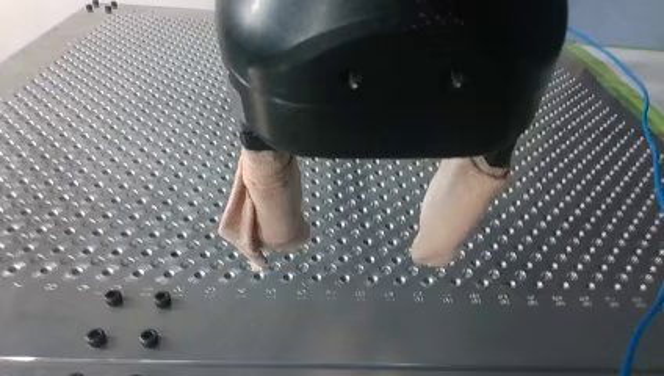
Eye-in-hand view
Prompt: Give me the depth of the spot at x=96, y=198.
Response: ~38.3 cm

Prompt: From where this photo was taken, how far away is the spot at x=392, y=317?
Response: ~30.9 cm

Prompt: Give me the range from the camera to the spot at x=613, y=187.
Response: ~46.3 cm

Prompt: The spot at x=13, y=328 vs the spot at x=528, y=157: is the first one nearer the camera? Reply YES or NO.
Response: YES

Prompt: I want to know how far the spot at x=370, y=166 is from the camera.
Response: ~45.5 cm

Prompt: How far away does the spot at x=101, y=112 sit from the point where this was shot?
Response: ~50.1 cm

